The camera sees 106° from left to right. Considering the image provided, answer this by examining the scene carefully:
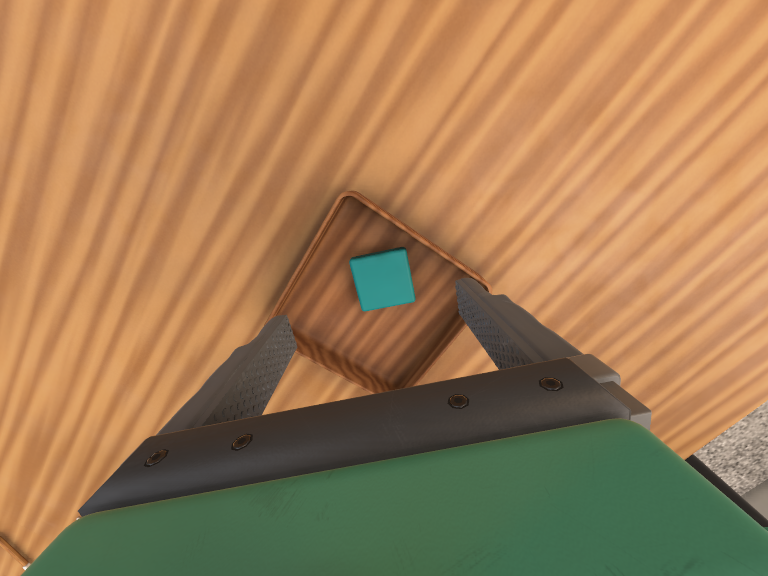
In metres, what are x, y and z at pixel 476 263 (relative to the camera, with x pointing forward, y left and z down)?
(0.250, -0.080, -0.021)

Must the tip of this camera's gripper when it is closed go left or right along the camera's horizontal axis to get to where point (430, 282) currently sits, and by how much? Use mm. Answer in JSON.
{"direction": "right", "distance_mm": 47}

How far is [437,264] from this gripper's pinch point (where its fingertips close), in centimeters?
9.0

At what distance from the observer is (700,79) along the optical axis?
0.203 metres

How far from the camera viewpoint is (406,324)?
26.8 centimetres

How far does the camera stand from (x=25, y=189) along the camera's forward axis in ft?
0.770

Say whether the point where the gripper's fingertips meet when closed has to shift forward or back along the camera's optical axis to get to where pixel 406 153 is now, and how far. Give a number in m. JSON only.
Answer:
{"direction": "forward", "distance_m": 0.037}

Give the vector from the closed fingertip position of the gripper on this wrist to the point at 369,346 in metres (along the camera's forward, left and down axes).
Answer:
(0.091, 0.007, 0.039)

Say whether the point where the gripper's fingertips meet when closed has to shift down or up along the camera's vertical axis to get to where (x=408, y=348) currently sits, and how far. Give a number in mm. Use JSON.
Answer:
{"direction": "down", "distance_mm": 41}

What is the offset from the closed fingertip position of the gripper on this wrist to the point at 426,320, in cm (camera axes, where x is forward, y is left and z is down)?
(8.1, -4.5, 1.3)

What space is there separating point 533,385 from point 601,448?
0.72 inches

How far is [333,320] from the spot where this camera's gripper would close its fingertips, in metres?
0.093

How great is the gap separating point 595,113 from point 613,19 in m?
0.054

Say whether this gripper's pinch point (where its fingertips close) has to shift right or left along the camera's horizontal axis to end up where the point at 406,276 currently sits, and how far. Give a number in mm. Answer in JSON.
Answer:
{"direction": "right", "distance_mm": 25}

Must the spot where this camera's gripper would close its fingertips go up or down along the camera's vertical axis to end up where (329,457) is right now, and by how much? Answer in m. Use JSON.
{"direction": "down", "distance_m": 0.017}

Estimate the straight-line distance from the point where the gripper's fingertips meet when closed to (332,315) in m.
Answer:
0.091

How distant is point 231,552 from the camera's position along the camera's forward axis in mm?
44

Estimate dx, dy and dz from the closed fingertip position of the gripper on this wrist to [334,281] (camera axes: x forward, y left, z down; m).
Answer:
(0.070, 0.037, -0.023)

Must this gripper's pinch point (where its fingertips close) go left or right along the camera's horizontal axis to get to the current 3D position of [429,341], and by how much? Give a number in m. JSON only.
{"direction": "right", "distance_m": 0.049}

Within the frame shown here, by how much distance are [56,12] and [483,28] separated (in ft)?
0.945
